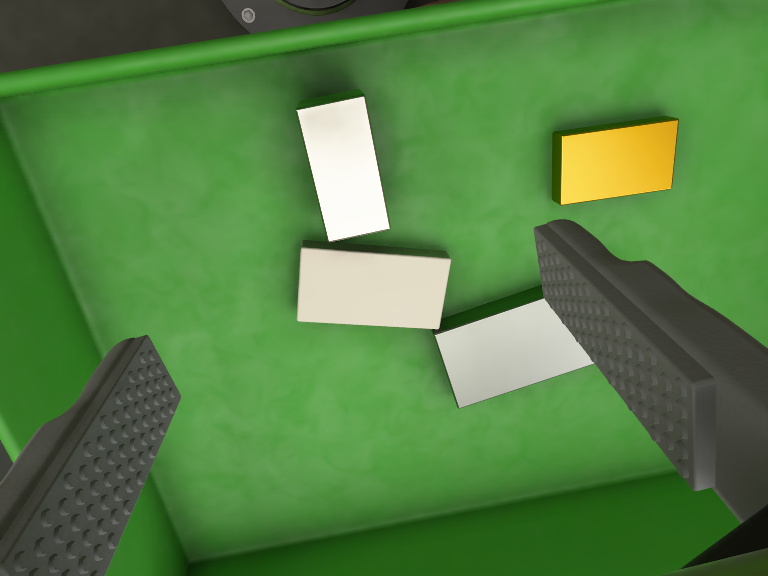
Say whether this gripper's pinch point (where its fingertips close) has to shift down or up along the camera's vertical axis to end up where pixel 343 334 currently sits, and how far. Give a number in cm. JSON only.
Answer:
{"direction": "down", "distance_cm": 3.6}

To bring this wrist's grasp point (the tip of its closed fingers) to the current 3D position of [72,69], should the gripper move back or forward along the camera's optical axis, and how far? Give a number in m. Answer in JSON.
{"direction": "forward", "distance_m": 0.129}

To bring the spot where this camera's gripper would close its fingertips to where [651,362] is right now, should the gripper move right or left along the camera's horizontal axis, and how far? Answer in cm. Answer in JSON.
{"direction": "right", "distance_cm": 5.3}

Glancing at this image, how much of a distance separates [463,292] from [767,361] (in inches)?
16.93

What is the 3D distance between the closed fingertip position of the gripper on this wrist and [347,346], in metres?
0.374

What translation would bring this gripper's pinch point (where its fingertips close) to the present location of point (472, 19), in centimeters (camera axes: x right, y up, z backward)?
(5.7, 15.1, -14.1)

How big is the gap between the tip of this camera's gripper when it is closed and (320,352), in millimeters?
377

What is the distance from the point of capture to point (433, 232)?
1.568ft

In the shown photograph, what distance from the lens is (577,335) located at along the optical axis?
0.124 metres

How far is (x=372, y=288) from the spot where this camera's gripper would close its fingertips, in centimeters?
32.4

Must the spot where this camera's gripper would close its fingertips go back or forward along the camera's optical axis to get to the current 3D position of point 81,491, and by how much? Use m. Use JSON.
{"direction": "back", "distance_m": 0.044}

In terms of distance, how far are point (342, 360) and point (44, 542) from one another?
433 millimetres

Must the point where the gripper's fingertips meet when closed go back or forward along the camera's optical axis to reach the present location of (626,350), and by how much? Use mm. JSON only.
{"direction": "back", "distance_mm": 50}

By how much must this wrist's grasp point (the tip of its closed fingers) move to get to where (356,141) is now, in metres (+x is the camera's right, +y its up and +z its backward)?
(-0.010, 0.112, -0.235)

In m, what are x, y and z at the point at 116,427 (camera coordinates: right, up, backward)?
(-0.059, -0.031, -0.119)

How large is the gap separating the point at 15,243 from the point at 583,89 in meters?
0.457

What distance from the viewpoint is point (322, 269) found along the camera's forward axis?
0.458 metres

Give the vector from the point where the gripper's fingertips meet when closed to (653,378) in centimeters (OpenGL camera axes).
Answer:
(5.4, -0.7, 5.8)

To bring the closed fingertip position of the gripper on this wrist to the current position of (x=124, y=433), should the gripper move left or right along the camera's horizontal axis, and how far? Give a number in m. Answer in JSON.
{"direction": "left", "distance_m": 0.049}

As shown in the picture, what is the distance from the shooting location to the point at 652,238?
1.648ft
